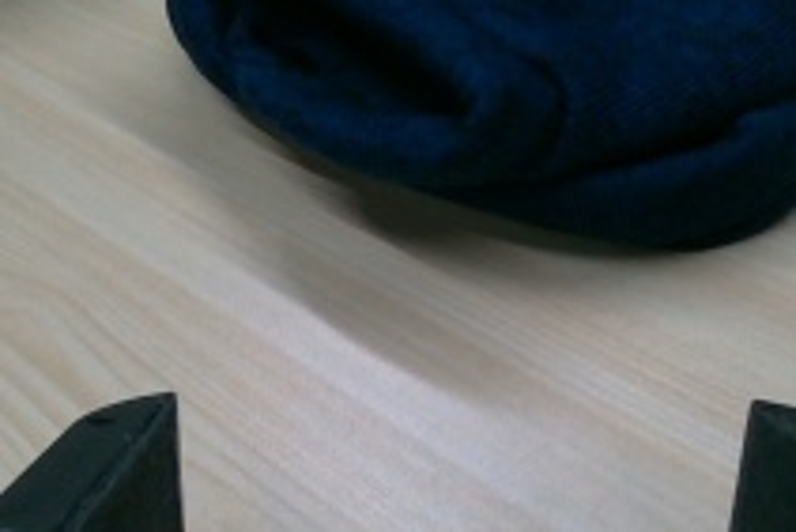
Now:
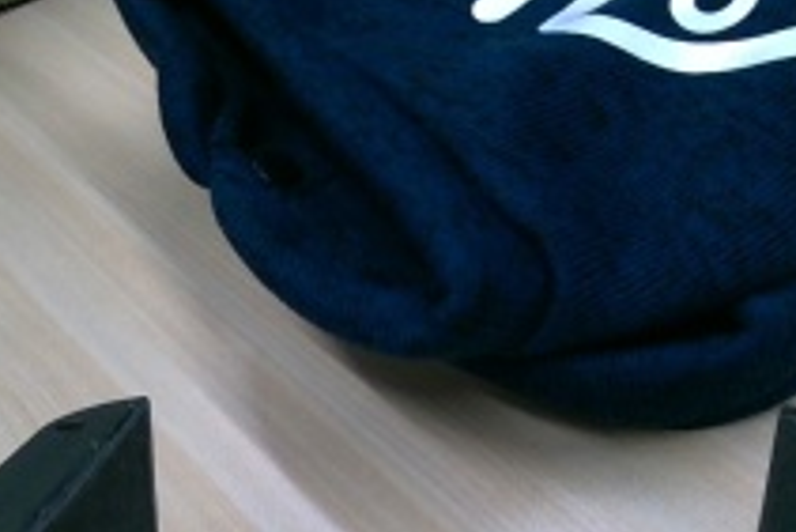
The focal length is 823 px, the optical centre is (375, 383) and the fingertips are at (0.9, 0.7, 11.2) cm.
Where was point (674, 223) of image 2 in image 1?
[667, 52]
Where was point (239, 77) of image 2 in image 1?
out of view
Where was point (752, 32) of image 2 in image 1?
out of view
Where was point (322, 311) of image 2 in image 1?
[357, 146]
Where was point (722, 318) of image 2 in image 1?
[723, 130]
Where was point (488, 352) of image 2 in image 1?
[514, 168]
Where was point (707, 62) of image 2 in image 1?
out of view
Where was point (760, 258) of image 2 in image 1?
[748, 75]
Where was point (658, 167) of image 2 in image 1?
[647, 15]
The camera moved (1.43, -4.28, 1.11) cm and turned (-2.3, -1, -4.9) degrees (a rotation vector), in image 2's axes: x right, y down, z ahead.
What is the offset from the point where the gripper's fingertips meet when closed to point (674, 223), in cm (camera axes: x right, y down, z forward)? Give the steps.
In image 1: (667, 52)
Lens distortion: small
Without the rotation = (667, 52) rotated by (2.3, 1, 4.9) degrees = (718, 38)
Parallax in y = 38 − 223 = -185 px
Pixels from centre = 38 − 383 = -345 px
Depth = (focal length × move down − pixels from centre × move ahead) ÷ parallax = (823 × (-4.28) − (-345) × 1.11) ÷ (-185) = (-3522.44 − (-382.95)) ÷ (-185) = -3139.49 ÷ (-185) = 17.0 cm
Right of the camera = (x − centre x) × depth ÷ focal length = (674 − 375) × 17.0 ÷ 823 = 6.2 cm
Down from the camera = (y − centre y) × depth ÷ focal length = (223 − 383) × 17.0 ÷ 823 = -3.3 cm
From the fingertips = (right, down, depth) − fingertips = (6.2, -3.3, 17.0) − (0.9, 0.7, 11.2) = (5.3, -4.0, 5.8) cm
If I closed now, would that point be between the fingertips? no
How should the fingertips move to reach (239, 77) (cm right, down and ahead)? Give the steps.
In image 1: out of view, so can't triangulate
Depth ≈ 20.5 cm
Right of the camera = (x − centre x) × depth ÷ focal length = (239 − 375) × 20.5 ÷ 823 = -3.4 cm
Down from the camera = (y − centre y) × depth ÷ focal length = (77 − 383) × 20.5 ÷ 823 = -7.6 cm
From the fingertips = (right, down, depth) − fingertips = (-3.4, -7.6, 20.5) − (0.9, 0.7, 11.2) = (-4.3, -8.3, 9.3) cm
If I closed now, would that point be between the fingertips? no
